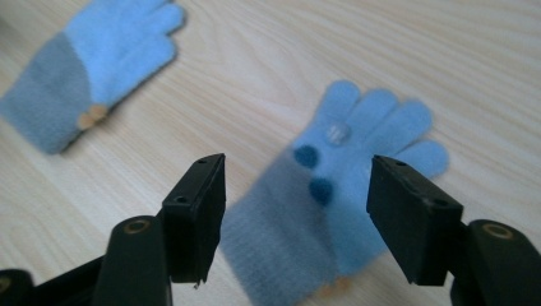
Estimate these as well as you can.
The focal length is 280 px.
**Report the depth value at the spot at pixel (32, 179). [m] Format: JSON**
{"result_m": 0.177}

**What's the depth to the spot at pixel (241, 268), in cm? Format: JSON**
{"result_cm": 13.3}

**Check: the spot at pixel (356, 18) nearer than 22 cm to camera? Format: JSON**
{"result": true}

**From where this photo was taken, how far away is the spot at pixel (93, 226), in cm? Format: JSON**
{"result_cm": 16.4}

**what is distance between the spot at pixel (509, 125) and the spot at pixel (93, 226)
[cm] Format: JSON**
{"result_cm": 24.2}

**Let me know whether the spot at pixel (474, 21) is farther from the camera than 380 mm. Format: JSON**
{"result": false}

